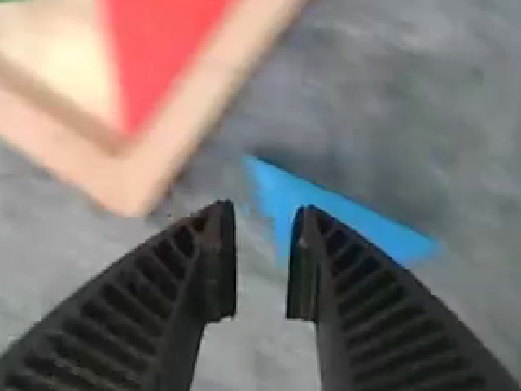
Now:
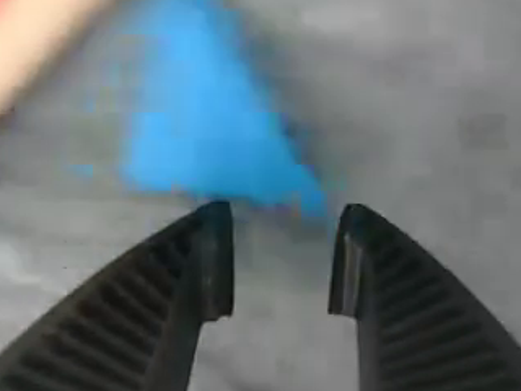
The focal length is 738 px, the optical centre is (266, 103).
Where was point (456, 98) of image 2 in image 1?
out of view
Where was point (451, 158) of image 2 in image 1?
out of view
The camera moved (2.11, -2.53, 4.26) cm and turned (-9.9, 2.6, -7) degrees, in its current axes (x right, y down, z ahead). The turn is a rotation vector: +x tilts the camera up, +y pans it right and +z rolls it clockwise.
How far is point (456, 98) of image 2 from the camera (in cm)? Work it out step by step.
In image 1: out of view, so can't triangulate
Depth by eye ≈ 12.6 cm
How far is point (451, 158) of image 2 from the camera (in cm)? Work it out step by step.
In image 1: out of view, so can't triangulate
Depth by eye ≈ 13.0 cm
